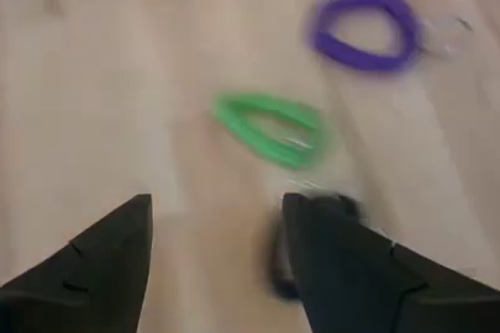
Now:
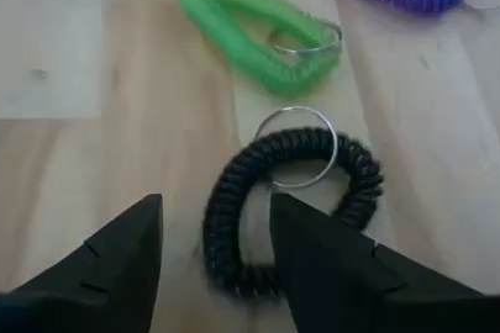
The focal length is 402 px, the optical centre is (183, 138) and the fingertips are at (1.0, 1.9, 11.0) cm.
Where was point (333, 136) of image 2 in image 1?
[339, 201]
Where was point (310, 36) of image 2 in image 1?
[310, 125]
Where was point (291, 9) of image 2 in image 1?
[292, 105]
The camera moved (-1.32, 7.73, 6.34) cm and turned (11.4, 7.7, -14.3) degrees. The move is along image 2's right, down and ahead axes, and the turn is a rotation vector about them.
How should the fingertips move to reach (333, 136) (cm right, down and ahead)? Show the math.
In image 1: (339, 201)
Lens distortion: small
With the camera's turn undone = (339, 201) rotated by (-11.4, -7.7, 14.3) degrees = (257, 313)
Disparity in y = 313 - 136 = 177 px
Pixels from centre = 313 - 138 = 175 px
Depth = (focal length * move down - pixels from centre * move ahead) / disparity = (402 * 7.73 - 175 * 6.34) / 177 = (3107.46 - 1109.5) / 177 = 1997.96 / 177 = 11.3 cm
Right of the camera = (x - centre x) * depth / focal length = (333 - 183) * 11.3 / 402 = 4.2 cm
Down from the camera = (y - centre y) * depth / focal length = (136 - 138) * 11.3 / 402 = -0.1 cm
Offset = (right, down, depth) - fingertips = (4.2, -0.1, 11.3) - (1.0, 1.9, 11.0) = (3.2, -2.0, 0.3) cm
Between the fingers? maybe
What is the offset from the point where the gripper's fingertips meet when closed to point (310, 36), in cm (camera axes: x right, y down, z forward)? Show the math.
In image 1: (310, 125)
Lens distortion: small
With the camera's turn undone = (310, 125) rotated by (-11.4, -7.7, 14.3) degrees = (244, 229)
Disparity in y = 229 - 36 = 193 px
Pixels from centre = 229 - 138 = 91 px
Depth = (focal length * move down - pixels from centre * move ahead) / disparity = (402 * 7.73 - 91 * 6.34) / 193 = (3107.46 - 576.94) / 193 = 2530.52 / 193 = 13.1 cm
Right of the camera = (x - centre x) * depth / focal length = (310 - 183) * 13.1 / 402 = 4.1 cm
Down from the camera = (y - centre y) * depth / focal length = (36 - 138) * 13.1 / 402 = -3.3 cm
Offset = (right, down, depth) - fingertips = (4.1, -3.3, 13.1) - (1.0, 1.9, 11.0) = (3.1, -5.2, 2.1) cm
Between the fingers? no
